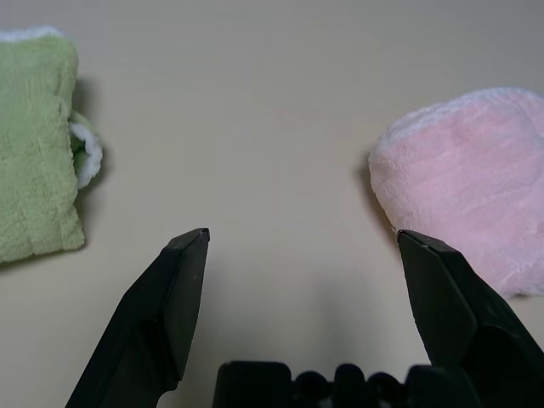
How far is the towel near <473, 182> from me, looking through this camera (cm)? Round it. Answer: 19
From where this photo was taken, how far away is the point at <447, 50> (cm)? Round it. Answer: 36
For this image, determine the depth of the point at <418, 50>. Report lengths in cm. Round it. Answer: 35
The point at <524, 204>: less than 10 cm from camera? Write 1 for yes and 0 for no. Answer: 0
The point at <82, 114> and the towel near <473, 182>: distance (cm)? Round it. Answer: 26
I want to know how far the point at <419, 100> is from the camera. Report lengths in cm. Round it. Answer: 29
